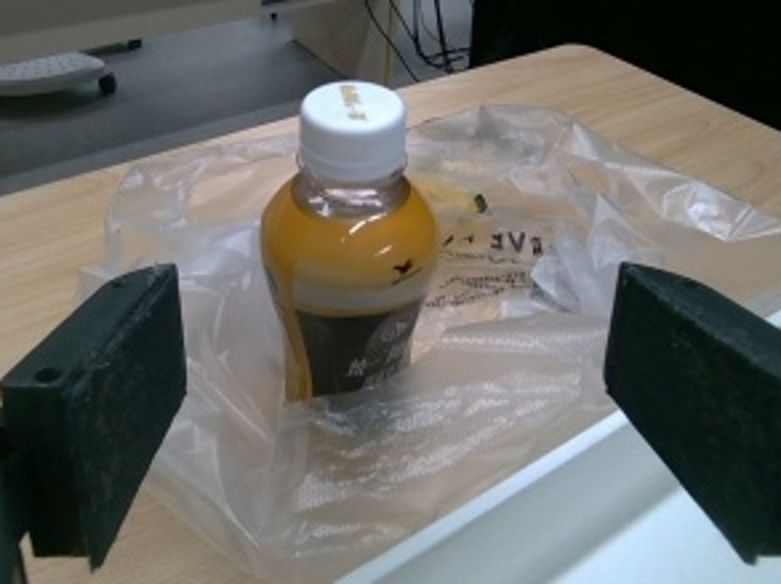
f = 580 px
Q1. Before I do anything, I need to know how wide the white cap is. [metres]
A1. It measures about 0.027 m.

